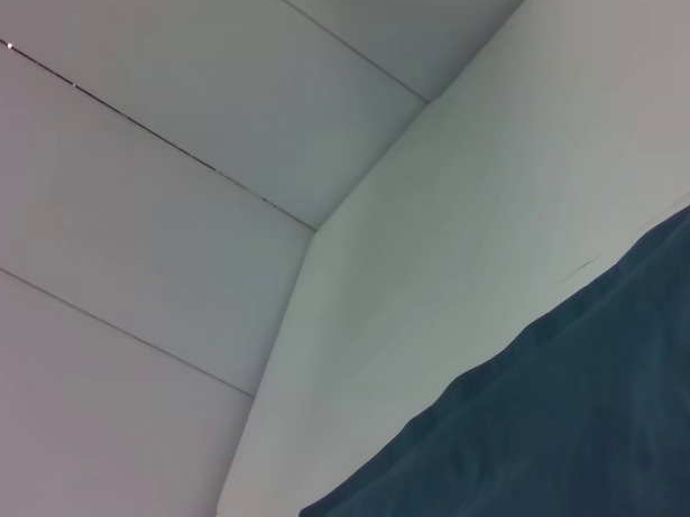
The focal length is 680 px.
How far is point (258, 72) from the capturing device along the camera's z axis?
3.621 ft

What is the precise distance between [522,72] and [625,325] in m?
0.47

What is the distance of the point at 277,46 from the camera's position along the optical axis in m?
1.06

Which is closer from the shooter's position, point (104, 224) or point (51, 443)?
point (51, 443)

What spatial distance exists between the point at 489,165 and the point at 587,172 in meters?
0.20

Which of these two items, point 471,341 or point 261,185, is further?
point 261,185

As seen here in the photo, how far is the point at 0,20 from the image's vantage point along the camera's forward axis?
110.5cm

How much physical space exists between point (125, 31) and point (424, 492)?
88.8 cm

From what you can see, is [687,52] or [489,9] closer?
[687,52]

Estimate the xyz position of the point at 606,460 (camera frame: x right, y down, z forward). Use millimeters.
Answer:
(138, 107, 360)

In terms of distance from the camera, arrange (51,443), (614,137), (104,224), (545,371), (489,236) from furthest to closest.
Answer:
(104,224) → (51,443) → (489,236) → (614,137) → (545,371)

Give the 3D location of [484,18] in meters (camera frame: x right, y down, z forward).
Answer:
(0.199, -0.343, 0.976)

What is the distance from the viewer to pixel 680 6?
0.55 metres

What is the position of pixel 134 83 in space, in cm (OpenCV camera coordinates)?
(-35.3, -29.4, 115.6)

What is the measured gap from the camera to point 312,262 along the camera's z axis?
1249 mm

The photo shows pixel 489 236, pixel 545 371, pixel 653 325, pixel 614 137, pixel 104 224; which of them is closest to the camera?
pixel 653 325

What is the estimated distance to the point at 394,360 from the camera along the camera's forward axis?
68.3cm

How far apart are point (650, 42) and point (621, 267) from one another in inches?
9.31

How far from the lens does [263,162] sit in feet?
4.07

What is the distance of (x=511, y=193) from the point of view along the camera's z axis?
0.65 m

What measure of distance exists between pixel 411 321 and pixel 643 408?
356mm

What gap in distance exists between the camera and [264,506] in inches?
31.60

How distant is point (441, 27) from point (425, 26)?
2.3cm
